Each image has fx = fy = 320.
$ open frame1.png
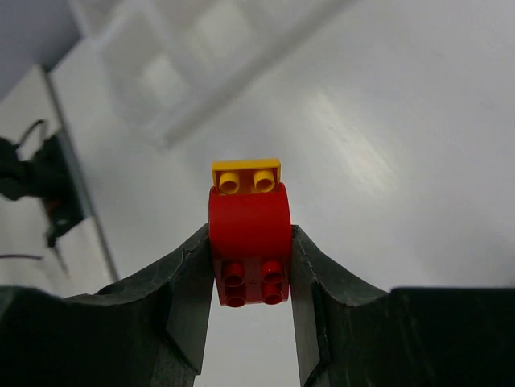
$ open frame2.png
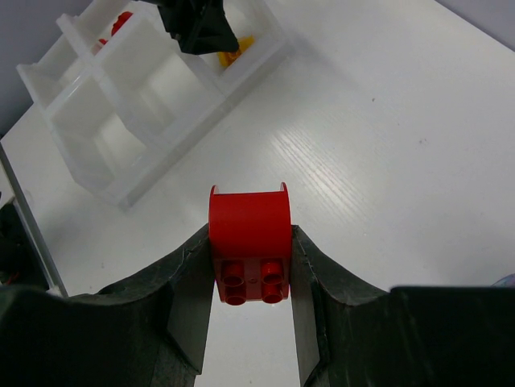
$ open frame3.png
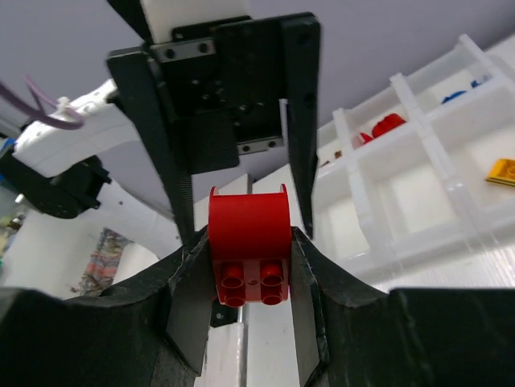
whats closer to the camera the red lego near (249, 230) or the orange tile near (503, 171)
The red lego sits closer.
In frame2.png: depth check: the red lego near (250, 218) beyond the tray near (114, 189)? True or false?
False
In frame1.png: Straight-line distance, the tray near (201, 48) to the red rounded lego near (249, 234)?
Just about 46.0 centimeters.
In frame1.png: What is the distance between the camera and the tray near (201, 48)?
Roughly 50.2 centimeters.
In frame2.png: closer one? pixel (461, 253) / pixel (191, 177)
Looks like pixel (461, 253).
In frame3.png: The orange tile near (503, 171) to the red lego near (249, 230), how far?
Estimated: 44.5 centimeters.
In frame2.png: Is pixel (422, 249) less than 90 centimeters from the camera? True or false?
True
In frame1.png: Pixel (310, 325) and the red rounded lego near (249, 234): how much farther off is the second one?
The red rounded lego near (249, 234) sits 5.2 centimeters further back.
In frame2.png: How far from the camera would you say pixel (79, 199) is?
Estimated at 55.0 centimeters.
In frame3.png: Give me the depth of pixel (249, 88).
Looks like 20.2 centimeters.
